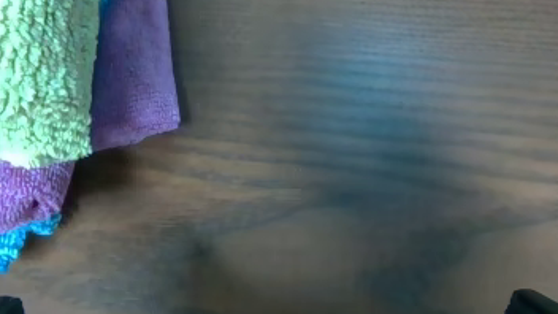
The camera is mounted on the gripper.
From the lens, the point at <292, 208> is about 19.3 cm away.
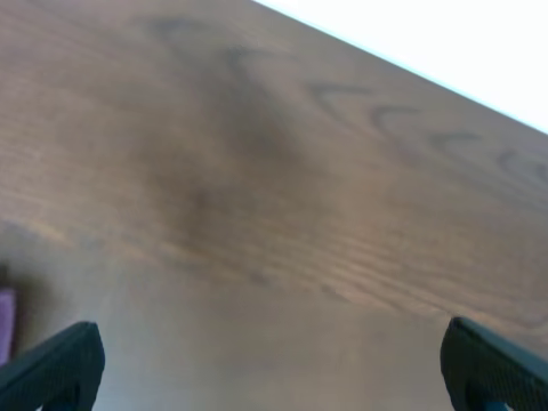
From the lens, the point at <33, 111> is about 33.1 cm away.
